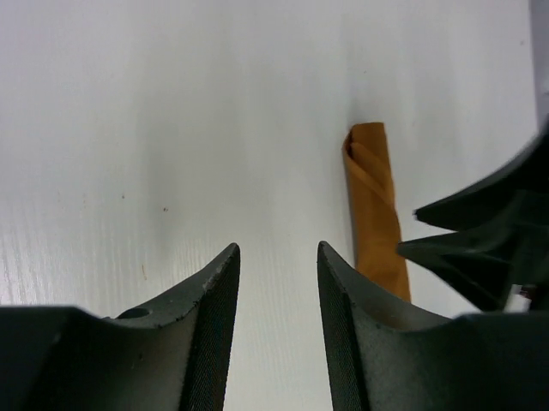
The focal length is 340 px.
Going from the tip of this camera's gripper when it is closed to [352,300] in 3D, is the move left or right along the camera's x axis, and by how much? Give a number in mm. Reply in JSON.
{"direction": "right", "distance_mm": 20}

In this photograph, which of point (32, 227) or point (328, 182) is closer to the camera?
point (32, 227)

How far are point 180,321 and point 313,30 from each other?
0.313 m

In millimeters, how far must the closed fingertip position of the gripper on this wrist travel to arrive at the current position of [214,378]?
65

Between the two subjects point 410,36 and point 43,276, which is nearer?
point 43,276

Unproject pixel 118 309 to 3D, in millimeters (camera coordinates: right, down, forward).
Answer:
(-108, 69, 225)

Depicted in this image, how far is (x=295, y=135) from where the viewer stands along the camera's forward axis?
299 millimetres

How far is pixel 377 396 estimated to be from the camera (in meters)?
0.062

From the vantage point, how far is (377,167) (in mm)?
313

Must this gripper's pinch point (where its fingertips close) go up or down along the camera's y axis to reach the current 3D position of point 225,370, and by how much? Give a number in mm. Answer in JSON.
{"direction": "down", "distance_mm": 36}

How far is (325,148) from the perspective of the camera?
31.5 cm

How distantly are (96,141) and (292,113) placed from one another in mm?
158

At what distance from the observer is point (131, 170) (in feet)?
0.761

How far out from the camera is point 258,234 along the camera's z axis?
0.913ft

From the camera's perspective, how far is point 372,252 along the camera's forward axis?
0.306 metres

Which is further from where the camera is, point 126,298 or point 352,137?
point 352,137

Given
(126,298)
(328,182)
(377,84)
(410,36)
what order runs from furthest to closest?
(410,36) > (377,84) > (328,182) > (126,298)

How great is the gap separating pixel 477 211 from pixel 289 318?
169 mm

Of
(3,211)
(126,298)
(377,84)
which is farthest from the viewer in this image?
(377,84)

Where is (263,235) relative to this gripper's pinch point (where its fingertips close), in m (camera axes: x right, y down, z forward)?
(-0.011, 0.005, 0.131)

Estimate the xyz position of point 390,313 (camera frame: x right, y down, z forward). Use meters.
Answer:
(0.025, 0.024, 0.076)

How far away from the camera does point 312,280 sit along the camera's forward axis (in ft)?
0.997

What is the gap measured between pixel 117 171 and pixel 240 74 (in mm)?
124

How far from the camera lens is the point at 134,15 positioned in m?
0.236

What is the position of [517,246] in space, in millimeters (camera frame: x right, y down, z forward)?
(117, 19, 163)

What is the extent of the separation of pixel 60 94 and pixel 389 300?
0.231 meters

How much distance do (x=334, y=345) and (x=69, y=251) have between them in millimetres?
189
